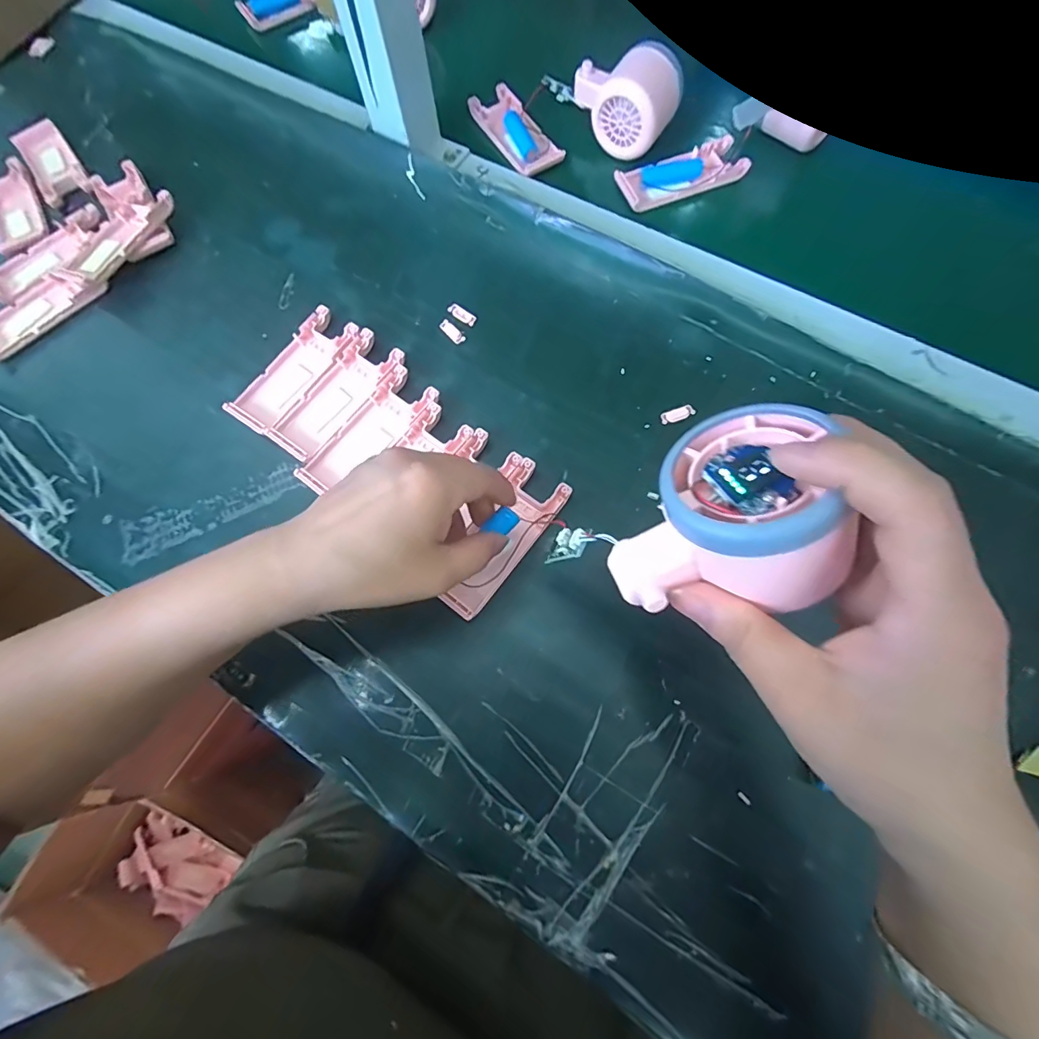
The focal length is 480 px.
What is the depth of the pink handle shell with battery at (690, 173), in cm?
39.5
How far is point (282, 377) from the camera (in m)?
0.344
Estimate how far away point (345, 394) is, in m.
0.337
